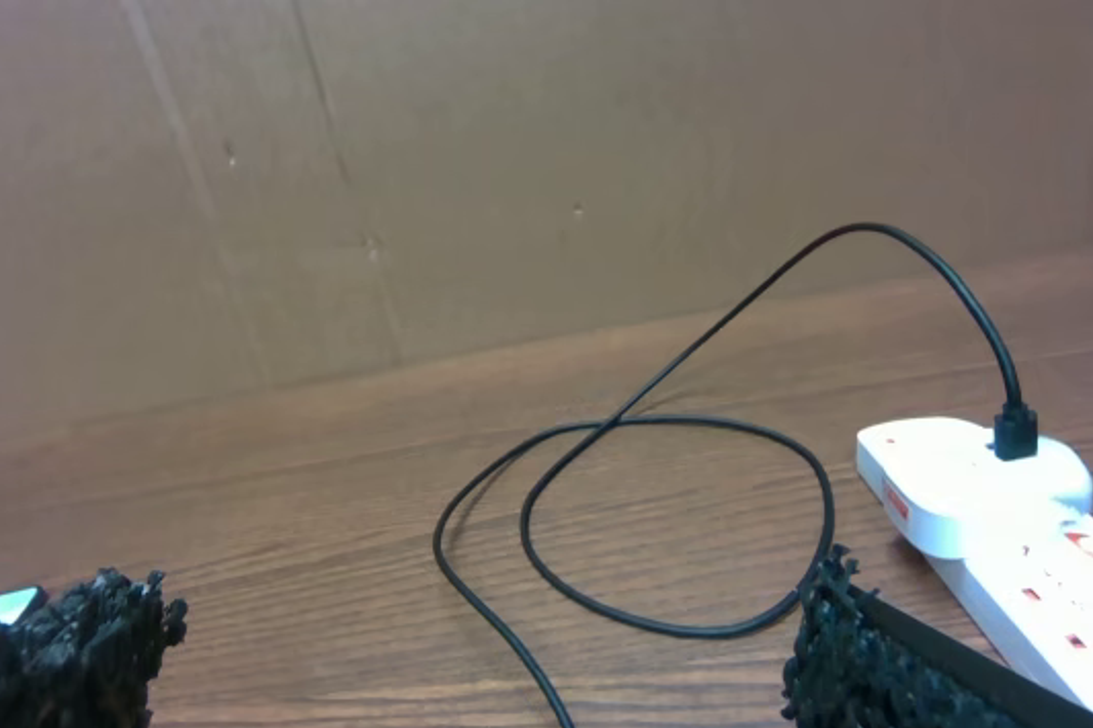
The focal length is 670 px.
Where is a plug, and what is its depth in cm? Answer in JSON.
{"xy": [1016, 421], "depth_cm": 26.7}
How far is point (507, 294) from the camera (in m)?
0.63
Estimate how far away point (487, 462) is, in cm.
47.2
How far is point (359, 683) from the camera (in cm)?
32.4
